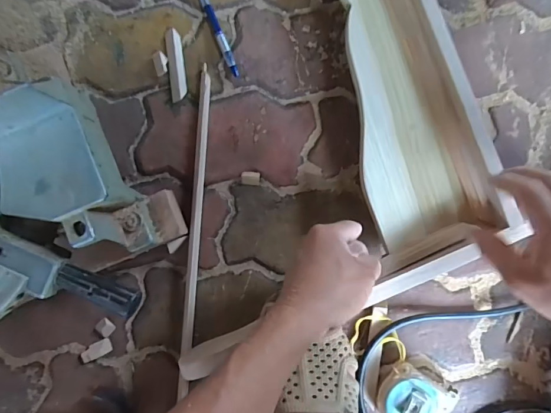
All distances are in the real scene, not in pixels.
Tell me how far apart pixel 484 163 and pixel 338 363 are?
28.1 centimetres

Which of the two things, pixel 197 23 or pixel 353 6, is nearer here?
pixel 353 6

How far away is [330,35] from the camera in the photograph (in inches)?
19.39

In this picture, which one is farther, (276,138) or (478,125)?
(276,138)

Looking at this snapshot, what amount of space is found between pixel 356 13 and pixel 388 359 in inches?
16.36

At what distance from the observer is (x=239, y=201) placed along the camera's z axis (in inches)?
19.38

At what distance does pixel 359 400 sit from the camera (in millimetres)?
457

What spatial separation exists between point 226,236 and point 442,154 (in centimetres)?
28.1

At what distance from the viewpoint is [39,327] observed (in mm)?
482

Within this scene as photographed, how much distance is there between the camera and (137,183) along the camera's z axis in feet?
1.617

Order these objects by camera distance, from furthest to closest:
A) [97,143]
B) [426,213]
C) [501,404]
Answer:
[501,404] > [426,213] > [97,143]

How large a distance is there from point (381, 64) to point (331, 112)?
84mm

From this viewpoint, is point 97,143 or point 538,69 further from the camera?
point 538,69

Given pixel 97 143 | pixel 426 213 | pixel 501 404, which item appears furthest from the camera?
pixel 501 404

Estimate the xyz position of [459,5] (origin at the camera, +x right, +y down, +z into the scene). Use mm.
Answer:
(242, -264, 498)

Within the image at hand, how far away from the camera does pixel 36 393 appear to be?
1.587ft

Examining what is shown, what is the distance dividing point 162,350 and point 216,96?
33.5 centimetres

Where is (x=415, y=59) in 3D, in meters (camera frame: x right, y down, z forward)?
(0.162, -0.171, 0.440)

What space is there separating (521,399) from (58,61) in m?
0.724

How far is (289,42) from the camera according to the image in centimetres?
49.4

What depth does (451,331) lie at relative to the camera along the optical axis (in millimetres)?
483

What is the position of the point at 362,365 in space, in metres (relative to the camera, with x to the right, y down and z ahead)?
(0.105, 0.193, 0.460)

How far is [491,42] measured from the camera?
0.492 meters
